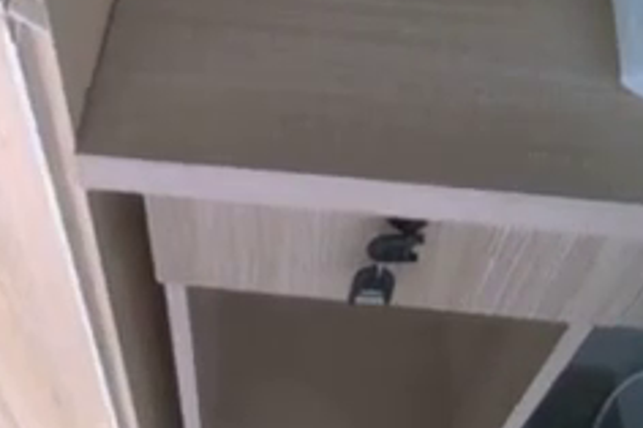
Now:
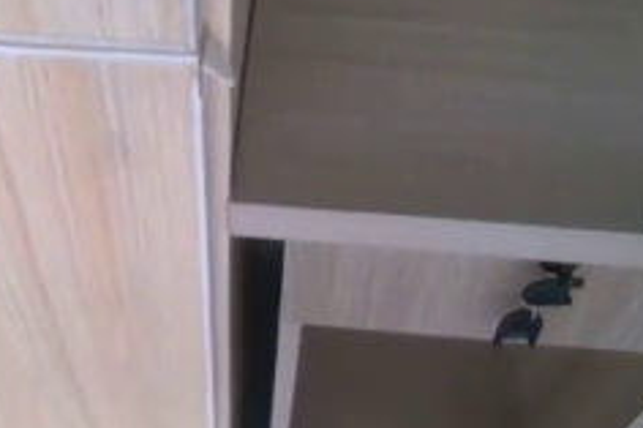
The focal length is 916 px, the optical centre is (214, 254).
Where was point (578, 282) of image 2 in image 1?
[420, 238]
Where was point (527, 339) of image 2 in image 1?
[381, 298]
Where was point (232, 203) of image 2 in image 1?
[80, 154]
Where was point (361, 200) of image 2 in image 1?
[200, 153]
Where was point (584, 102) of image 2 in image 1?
[430, 64]
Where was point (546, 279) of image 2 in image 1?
[390, 235]
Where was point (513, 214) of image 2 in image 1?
[345, 167]
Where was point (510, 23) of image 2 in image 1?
out of view
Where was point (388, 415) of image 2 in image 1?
[318, 394]
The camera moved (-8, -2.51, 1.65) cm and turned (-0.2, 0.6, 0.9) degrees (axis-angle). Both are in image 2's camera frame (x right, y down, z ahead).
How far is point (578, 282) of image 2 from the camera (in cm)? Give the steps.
Same point in image 1: (420, 238)
Lens distortion: small
With the camera's turn undone = (420, 238) rotated by (0.2, -0.6, -0.9) degrees = (410, 232)
Disparity in x = 410 - 578 = -168 px
Pixels from centre = 410 - 214 = 196 px
Depth = (focal length × move right - pixels from centre × move ahead) / disparity = (916 × (-8) - 196 × 1.65) / (-168) = (-7328 - 323.4) / (-168) = -7651.4 / (-168) = 45.5 cm
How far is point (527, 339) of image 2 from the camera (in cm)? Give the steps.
Same point in image 1: (381, 298)
Lens distortion: small
With the camera's turn undone = (381, 298) rotated by (0.2, -0.6, -0.9) degrees = (372, 292)
Disparity in x = 372 - 527 = -155 px
Pixels from centre = 372 - 214 = 158 px
Depth = (focal length × move right - pixels from centre × move ahead) / disparity = (916 × (-8) - 158 × 1.65) / (-155) = (-7328 - 260.7) / (-155) = -7588.7 / (-155) = 49.0 cm
